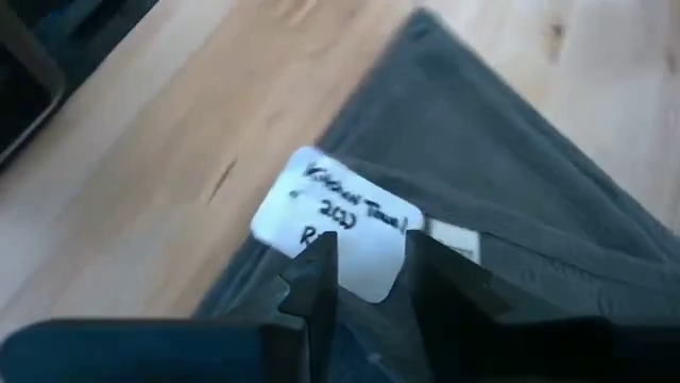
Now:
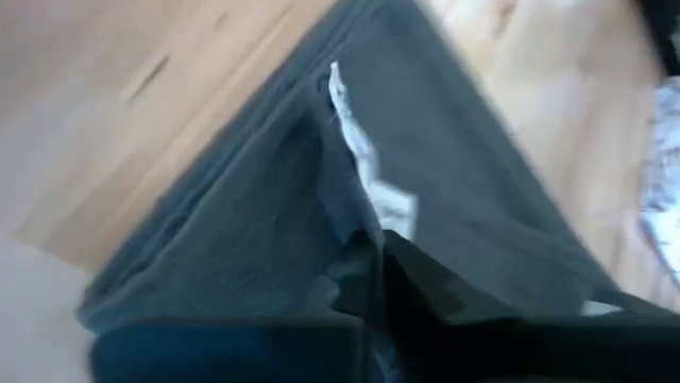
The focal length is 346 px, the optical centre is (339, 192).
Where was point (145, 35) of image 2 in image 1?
[213, 147]
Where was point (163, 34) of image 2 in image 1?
[227, 142]
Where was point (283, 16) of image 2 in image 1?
[326, 100]
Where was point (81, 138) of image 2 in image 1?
[172, 244]
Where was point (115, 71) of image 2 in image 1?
[193, 183]
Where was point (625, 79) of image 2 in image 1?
out of view
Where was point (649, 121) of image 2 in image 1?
out of view
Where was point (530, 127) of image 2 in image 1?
[615, 143]
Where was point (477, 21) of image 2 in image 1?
[526, 50]
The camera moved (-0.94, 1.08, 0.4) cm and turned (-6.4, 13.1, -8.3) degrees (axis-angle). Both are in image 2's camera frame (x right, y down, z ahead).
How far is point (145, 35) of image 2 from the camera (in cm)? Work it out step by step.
Same point in image 1: (213, 147)
Lens distortion: small
Without the rotation = (213, 147) rotated by (6.4, -13.1, 8.3) degrees = (121, 72)
Shift in y = 72 − 35 = 37 px
Pixels from centre = 72 − 192 = -120 px
Depth = (focal length × move down − pixels from centre × move ahead) / shift = (346 × 1.08 − (-120) × 0.4) / 37 = (373.68 − (-48)) / 37 = 421.68 / 37 = 11.4 cm
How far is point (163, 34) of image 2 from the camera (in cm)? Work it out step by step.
Same point in image 1: (227, 142)
Lens distortion: small
Without the rotation = (227, 142) rotated by (6.4, -13.1, 8.3) degrees = (139, 70)
Shift in y = 70 − 34 = 36 px
Pixels from centre = 70 − 192 = -122 px
Depth = (focal length × move down − pixels from centre × move ahead) / shift = (346 × 1.08 − (-122) × 0.4) / 36 = (373.68 − (-48.8)) / 36 = 422.48 / 36 = 11.7 cm
